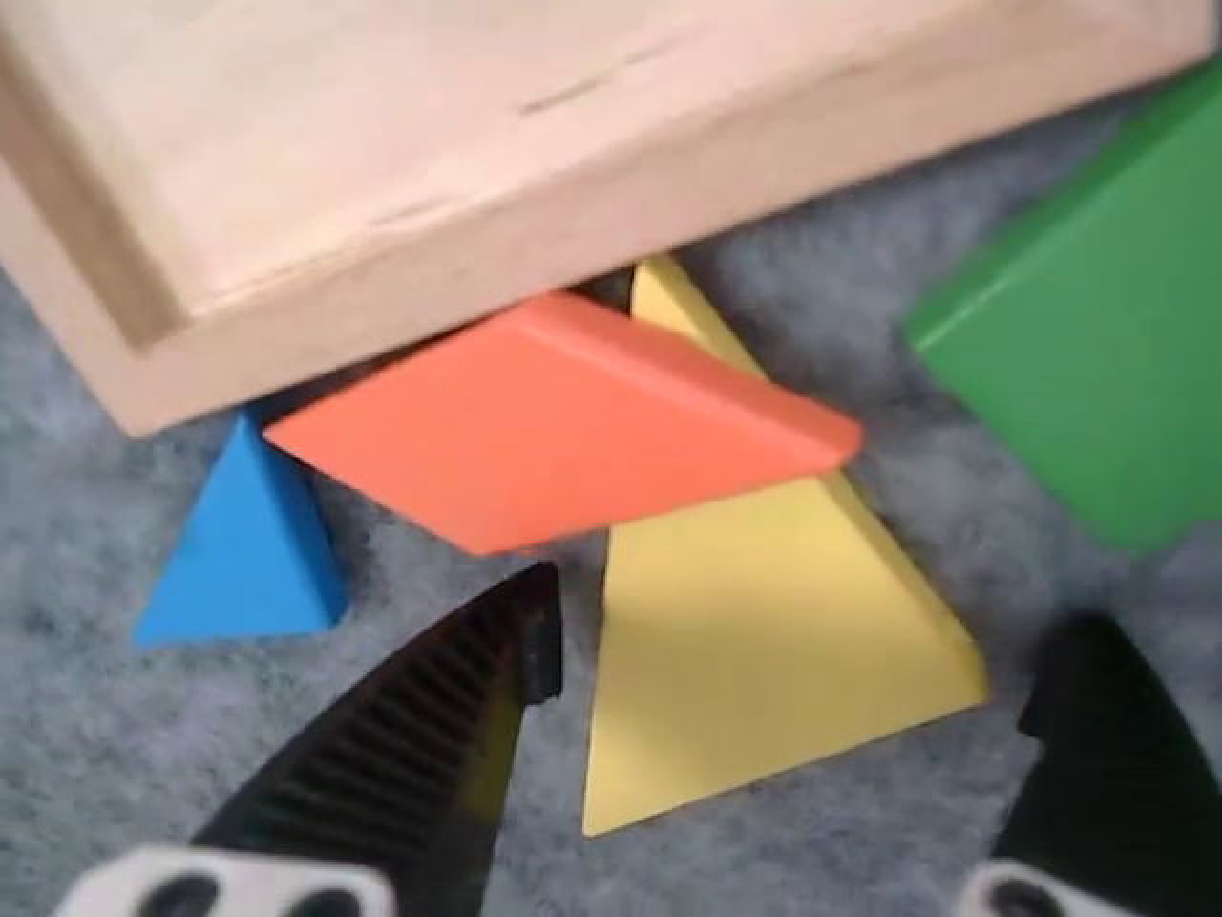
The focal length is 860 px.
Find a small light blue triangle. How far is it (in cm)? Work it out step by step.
Pixel: (237, 553)
Edges: (185, 524), (344, 599)
Size in the image = √((344 - 185)² + (599 - 524)²) = 176 px
True size ≈ 2.4 cm
Distance from the camera = focal length × true size / size in the image = 860 × 2.4 / 176 = 11.7 cm
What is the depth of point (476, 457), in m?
0.104
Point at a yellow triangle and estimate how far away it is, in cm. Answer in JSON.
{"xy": [766, 669], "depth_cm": 11.6}
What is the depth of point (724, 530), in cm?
10.7
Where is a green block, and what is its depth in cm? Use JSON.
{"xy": [1108, 363], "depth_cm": 8.9}
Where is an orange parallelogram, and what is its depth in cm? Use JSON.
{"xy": [552, 428], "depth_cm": 9.9}
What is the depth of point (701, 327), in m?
0.094
